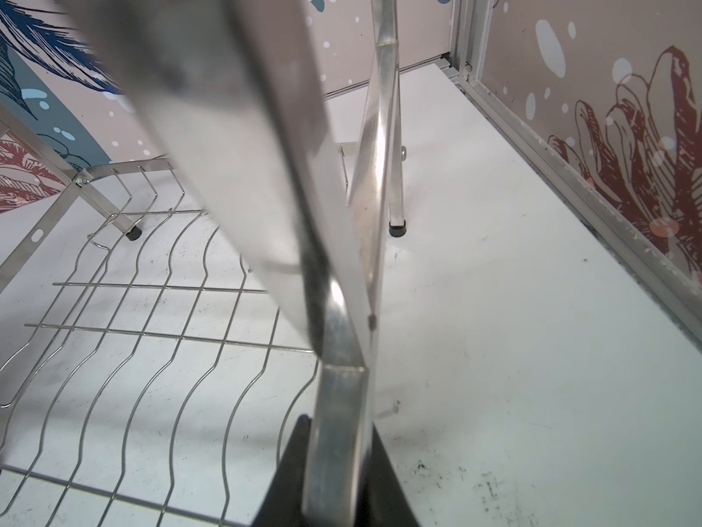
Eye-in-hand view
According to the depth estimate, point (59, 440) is 21.9 centimeters from the camera.
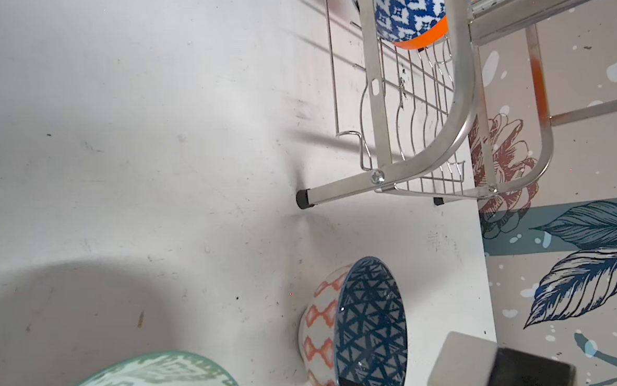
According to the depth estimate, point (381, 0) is 29.1 centimeters from the camera.
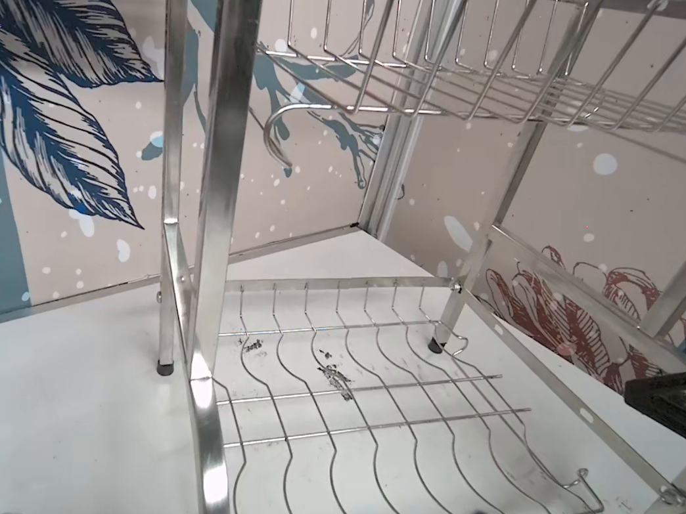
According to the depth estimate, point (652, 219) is 58.9 centimeters from the camera.
